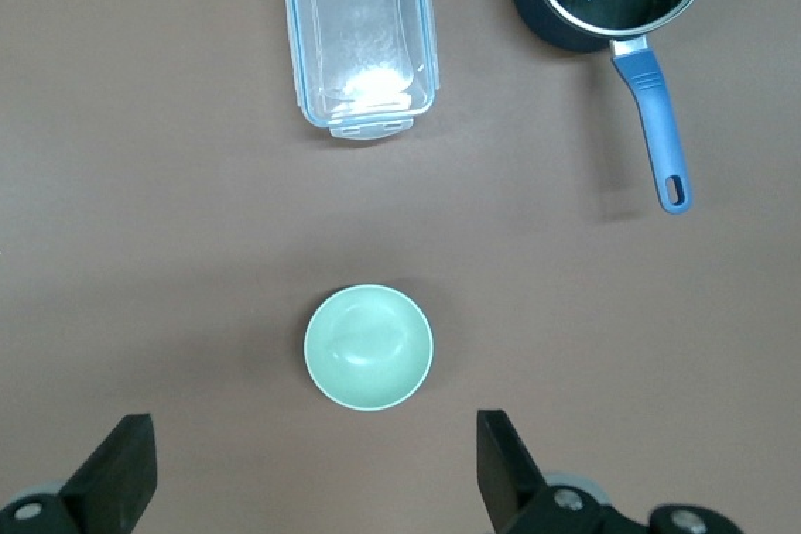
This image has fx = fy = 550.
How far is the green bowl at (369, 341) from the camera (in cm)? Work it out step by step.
True size: about 13.8 cm
Opposite edges: (306, 332), (430, 363)
Apparent size = sqrt((430 - 306)^2 + (363 - 332)^2) = 128 px
Depth = focal length * true size / apparent size = 550 * 13.8 / 128 = 59.3 cm
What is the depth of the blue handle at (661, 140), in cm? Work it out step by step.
True size: about 16.4 cm
Opposite edges: (632, 52), (685, 211)
Apparent size = sqrt((685 - 632)^2 + (211 - 52)^2) = 168 px
Depth = focal length * true size / apparent size = 550 * 16.4 / 168 = 53.7 cm
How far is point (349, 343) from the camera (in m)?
0.620
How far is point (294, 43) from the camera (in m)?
0.546
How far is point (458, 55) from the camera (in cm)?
60.0
